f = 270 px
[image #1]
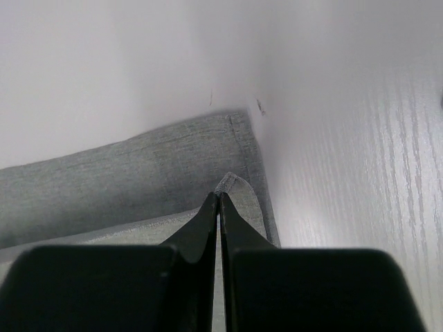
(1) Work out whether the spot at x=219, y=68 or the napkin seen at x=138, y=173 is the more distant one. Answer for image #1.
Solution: The napkin seen at x=138, y=173.
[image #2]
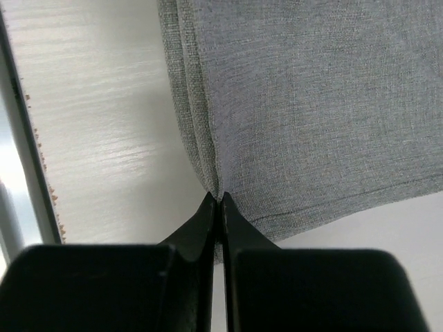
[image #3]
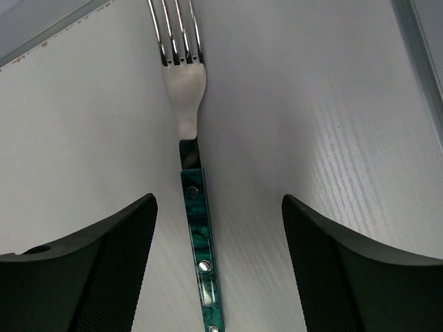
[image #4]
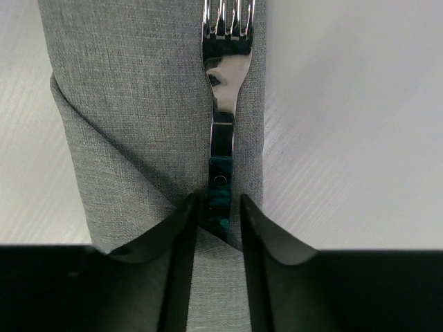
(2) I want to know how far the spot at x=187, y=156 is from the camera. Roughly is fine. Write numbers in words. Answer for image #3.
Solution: Fifteen centimetres.
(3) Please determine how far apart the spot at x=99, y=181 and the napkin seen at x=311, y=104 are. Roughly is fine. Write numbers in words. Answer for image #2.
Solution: Thirteen centimetres.
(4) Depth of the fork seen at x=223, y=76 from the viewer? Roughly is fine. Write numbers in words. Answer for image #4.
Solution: Thirteen centimetres.
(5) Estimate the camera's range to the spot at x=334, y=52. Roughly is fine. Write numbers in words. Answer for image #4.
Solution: Fourteen centimetres.
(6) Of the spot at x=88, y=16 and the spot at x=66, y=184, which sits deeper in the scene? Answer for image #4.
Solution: The spot at x=66, y=184.
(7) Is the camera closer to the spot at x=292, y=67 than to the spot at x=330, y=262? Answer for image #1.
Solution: No.
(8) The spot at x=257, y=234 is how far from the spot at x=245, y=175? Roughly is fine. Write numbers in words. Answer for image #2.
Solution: Seven centimetres.
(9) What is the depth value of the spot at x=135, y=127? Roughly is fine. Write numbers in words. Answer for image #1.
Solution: Twenty-one centimetres.
